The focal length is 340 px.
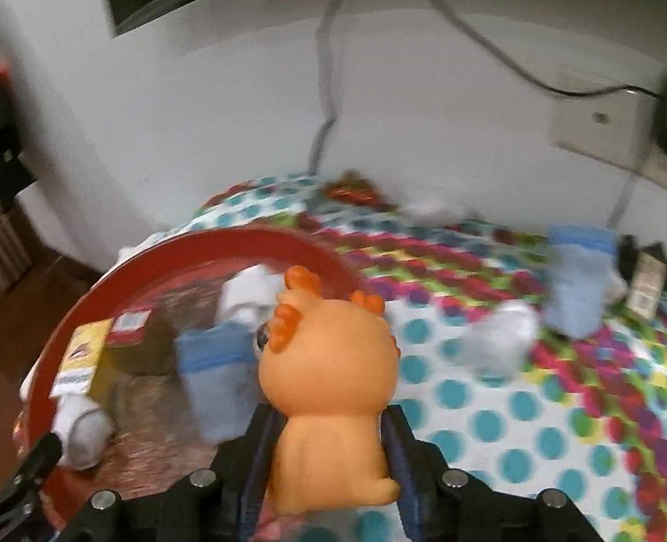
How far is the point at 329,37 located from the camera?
318 millimetres

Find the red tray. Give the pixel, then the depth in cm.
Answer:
[72, 320], 27.8 cm

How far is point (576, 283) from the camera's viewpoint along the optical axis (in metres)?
0.225

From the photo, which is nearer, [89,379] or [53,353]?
[89,379]

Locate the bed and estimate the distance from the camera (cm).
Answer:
(528,437), 18.1 cm

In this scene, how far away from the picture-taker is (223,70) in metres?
0.405

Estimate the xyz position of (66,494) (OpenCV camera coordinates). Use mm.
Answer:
(-212, 164, 160)

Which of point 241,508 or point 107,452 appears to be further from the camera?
point 107,452

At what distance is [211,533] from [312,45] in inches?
16.72

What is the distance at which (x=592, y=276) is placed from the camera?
217mm

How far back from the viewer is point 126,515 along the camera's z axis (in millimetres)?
54

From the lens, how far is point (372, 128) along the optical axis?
0.376 meters

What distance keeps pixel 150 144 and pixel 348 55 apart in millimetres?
459

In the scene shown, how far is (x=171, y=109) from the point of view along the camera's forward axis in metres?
0.497

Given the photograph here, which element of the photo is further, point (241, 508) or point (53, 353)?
point (53, 353)

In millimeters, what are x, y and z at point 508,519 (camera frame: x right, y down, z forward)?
(42, 56, 56)

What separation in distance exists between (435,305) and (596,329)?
0.492ft

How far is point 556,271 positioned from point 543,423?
12.5 cm

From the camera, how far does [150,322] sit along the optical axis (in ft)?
0.800
